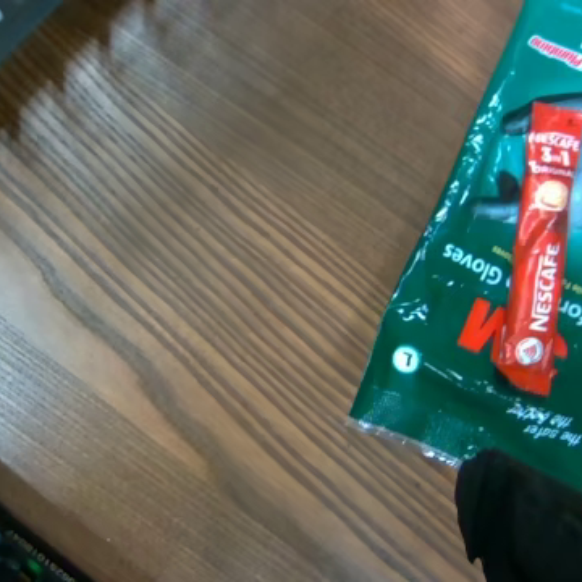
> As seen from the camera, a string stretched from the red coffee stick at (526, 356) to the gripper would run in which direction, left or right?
Left.
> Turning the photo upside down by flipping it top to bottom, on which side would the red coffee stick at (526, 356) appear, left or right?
Right.
